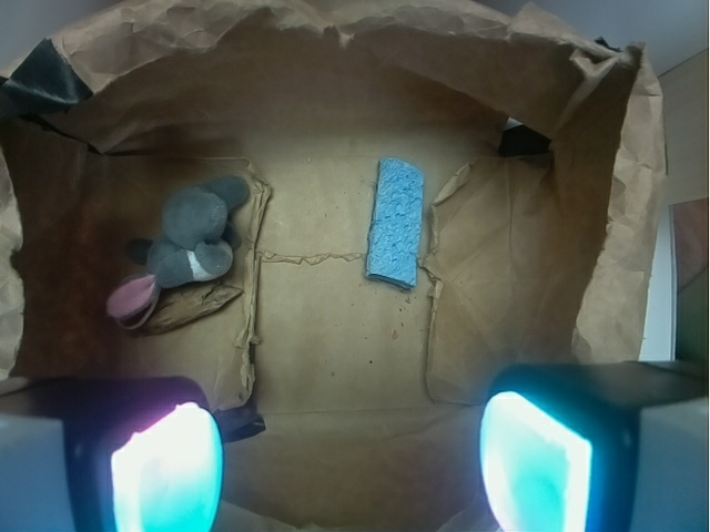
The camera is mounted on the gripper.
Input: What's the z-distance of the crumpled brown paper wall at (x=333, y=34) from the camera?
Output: 130 millimetres
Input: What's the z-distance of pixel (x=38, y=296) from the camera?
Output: 167 millimetres
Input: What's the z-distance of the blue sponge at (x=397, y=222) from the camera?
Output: 189 millimetres
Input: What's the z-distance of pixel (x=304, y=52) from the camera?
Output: 145 millimetres
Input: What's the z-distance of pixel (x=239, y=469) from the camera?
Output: 203 millimetres
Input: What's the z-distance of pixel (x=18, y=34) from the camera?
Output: 206 millimetres
